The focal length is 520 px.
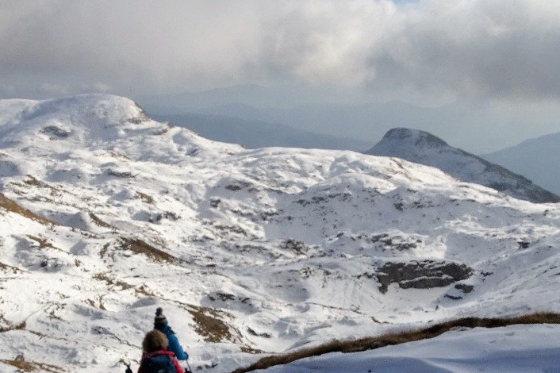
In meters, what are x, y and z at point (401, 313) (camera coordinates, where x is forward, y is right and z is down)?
(77.92, 18.07, 19.09)

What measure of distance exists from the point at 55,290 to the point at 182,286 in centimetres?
2109

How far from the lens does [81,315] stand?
51.5 m

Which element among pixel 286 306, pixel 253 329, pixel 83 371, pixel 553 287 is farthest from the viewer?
pixel 286 306

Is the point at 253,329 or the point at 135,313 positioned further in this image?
the point at 253,329

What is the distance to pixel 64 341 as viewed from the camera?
42630mm

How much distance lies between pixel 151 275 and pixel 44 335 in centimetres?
3326

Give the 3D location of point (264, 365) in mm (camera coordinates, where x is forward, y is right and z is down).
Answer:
(19348, -600, 6729)

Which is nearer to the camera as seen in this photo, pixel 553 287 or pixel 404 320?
pixel 553 287

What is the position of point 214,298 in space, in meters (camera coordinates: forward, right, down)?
(73.81, -9.38, 16.03)

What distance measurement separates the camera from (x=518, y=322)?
18008mm

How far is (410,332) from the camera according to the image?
2015 centimetres

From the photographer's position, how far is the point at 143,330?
164 feet

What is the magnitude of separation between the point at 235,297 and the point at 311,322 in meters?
13.4

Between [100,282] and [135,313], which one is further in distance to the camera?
[100,282]

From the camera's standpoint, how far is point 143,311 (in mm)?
55299

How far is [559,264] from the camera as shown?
2590 inches

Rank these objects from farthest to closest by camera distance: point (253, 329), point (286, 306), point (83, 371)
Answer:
point (286, 306) > point (253, 329) > point (83, 371)

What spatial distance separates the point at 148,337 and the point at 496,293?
70.1 m

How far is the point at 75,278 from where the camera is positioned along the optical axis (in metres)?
64.3

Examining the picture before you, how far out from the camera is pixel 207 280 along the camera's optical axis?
3114 inches

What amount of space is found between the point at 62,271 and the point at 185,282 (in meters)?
17.2

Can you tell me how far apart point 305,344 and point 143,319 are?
2168 centimetres
